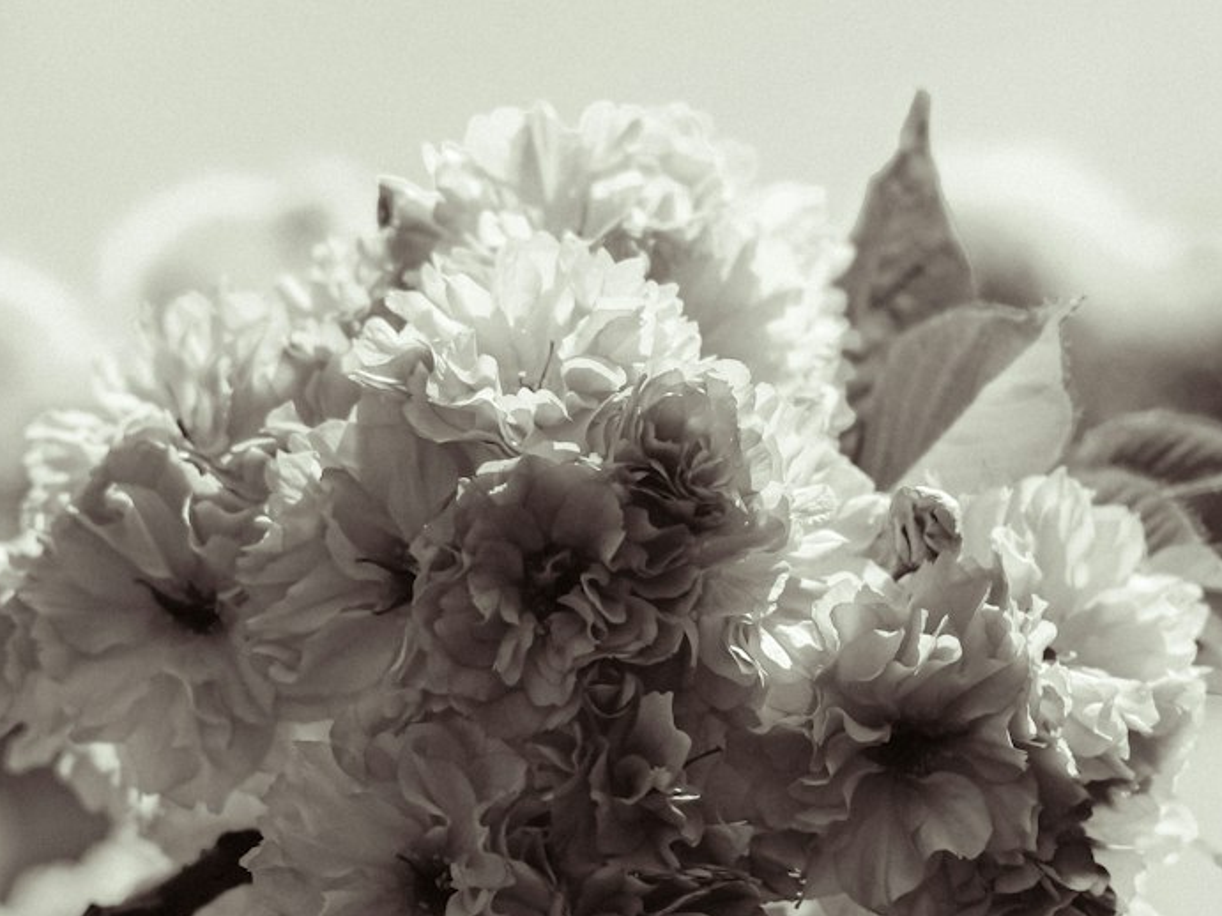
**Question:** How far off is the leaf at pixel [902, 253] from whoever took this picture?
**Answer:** approximately 33.3cm

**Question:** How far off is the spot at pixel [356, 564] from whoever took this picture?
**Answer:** approximately 26.5cm

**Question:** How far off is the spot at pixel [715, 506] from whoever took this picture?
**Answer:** approximately 25.7cm

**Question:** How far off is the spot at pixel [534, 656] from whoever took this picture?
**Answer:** approximately 25.7cm

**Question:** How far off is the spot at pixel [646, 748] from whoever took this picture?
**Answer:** approximately 26.0cm

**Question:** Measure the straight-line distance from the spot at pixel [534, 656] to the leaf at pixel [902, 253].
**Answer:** approximately 9.7cm

